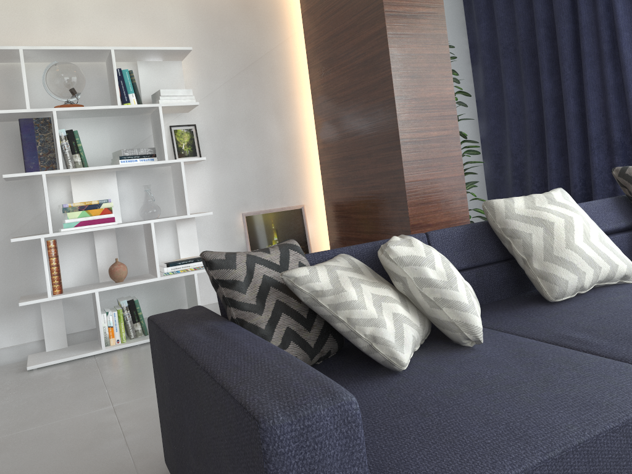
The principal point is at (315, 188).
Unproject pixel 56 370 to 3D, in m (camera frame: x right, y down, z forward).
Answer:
(-1.42, 1.00, 2.98)

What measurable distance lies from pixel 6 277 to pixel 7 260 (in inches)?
4.0

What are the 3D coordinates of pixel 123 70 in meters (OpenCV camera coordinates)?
(-1.21, -0.74, 3.42)

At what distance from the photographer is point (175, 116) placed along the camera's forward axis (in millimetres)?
3766

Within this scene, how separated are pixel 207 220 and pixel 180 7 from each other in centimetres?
150

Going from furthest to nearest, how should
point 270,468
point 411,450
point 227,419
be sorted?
point 411,450, point 227,419, point 270,468

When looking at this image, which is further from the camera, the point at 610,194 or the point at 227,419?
the point at 610,194

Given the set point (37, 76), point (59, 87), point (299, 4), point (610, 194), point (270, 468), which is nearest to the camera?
point (270, 468)

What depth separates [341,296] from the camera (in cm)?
148

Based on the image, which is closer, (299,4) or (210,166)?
(210,166)

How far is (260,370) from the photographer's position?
102 cm

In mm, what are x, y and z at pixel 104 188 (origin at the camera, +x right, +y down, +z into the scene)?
(-1359, 1, 3506)

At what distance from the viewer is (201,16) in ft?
12.7

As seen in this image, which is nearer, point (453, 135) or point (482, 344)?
point (482, 344)

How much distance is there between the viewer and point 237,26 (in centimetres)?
400

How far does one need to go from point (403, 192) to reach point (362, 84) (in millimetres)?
761

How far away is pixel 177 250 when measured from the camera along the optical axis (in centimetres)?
373

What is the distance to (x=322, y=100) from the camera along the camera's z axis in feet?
13.0

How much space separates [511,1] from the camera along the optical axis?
4.41m

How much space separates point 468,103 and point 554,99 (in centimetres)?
82

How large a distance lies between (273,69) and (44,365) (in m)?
2.48

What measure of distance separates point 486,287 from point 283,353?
1236mm

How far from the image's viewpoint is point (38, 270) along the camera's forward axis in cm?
334
